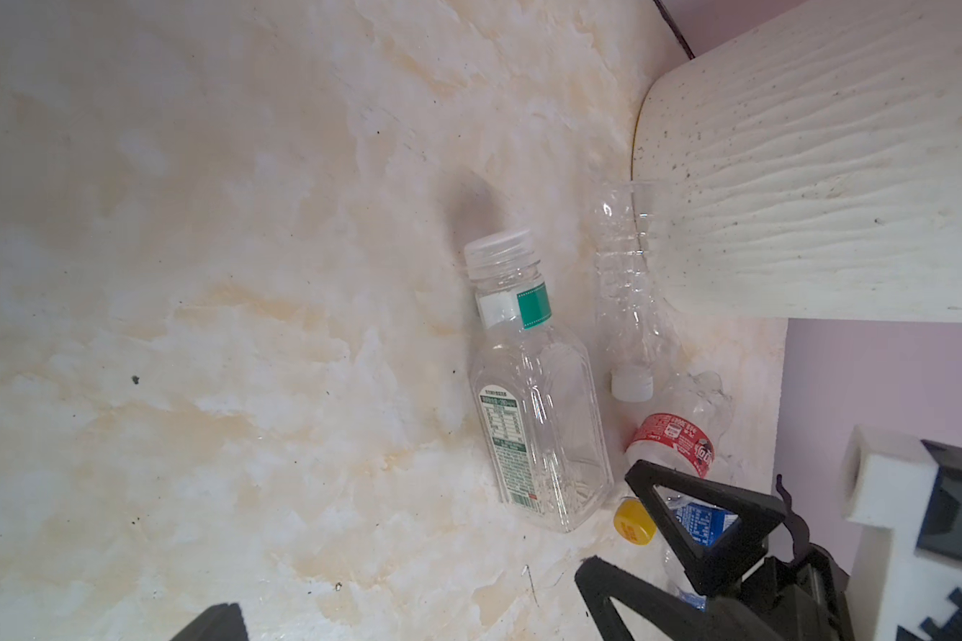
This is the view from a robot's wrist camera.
<question>In a selfie-style mirrored version of this photo, is the white cap located at 631,379 on the left side?</question>
<answer>Yes.</answer>
<question>Which side of the frame should the arm head for if it wants to avoid the yellow cap located at 631,523: right or left?</question>
<answer>Left.</answer>
<question>Imagine wiping the image blank with a sideways stroke beginning at the right border. Does the white cap located at 631,379 vanish ahead of the centre point?</question>
<answer>Yes.</answer>
